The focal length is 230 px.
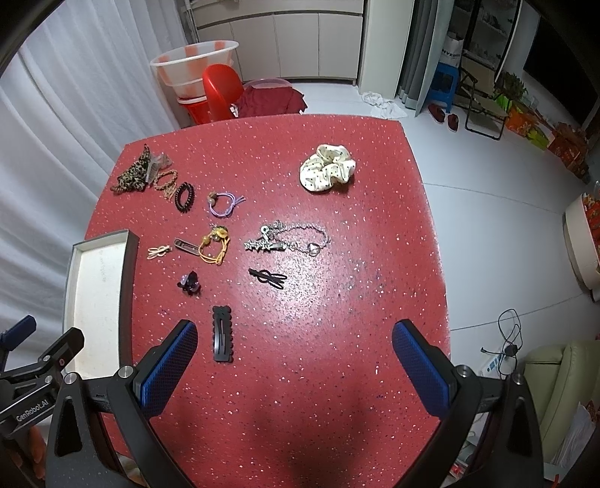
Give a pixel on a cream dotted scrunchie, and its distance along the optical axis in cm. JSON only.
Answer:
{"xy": [327, 167], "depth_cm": 35.1}

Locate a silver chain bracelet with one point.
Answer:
(300, 234)

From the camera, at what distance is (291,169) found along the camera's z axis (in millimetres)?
397

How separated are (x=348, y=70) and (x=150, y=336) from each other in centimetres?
186.2

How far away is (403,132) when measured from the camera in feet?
1.41

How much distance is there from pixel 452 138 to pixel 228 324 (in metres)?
1.73

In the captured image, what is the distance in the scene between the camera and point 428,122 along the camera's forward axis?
1218mm

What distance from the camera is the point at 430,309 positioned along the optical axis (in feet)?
0.97

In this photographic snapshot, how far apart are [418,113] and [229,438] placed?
1.89 metres

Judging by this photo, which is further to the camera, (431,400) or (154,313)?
(154,313)

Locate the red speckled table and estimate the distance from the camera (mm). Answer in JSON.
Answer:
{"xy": [336, 374], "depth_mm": 276}

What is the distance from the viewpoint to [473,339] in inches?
29.82

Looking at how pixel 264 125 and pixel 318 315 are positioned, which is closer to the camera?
pixel 318 315

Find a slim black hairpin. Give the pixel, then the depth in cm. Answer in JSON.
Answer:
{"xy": [267, 276], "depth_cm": 32.5}

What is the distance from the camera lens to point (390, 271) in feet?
1.05

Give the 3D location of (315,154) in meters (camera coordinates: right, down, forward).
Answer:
(0.041, -0.194, 0.408)

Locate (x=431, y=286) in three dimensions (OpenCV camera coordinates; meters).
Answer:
(0.212, 0.047, 0.308)

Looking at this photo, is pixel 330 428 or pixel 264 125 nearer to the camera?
pixel 330 428

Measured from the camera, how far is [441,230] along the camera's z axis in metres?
0.95

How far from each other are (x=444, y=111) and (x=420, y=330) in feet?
6.04

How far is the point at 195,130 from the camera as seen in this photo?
0.47 metres
